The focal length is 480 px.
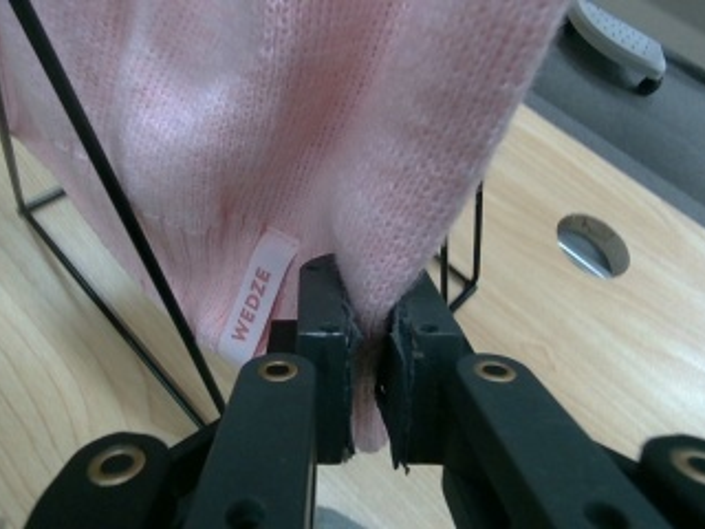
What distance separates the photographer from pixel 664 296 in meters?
0.309

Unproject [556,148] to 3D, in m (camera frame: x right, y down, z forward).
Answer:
(0.150, -0.086, 0.365)

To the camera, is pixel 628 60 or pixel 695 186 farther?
pixel 628 60

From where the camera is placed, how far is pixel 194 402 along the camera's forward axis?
0.207 meters

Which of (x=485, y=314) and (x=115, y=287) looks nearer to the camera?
(x=115, y=287)

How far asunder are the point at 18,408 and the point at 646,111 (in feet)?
5.784

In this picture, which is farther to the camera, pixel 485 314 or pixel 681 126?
pixel 681 126

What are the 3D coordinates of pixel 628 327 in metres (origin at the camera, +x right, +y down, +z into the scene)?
(0.160, 0.037, 0.289)

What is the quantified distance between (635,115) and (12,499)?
1.730 metres

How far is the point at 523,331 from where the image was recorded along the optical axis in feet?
0.886

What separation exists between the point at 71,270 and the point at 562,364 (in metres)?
0.258

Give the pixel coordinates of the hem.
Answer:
[371, 274]

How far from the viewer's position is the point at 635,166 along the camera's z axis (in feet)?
4.458

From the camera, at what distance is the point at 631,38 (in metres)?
1.519

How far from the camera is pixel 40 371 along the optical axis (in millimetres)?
198

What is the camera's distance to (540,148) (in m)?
0.361

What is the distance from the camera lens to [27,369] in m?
0.197
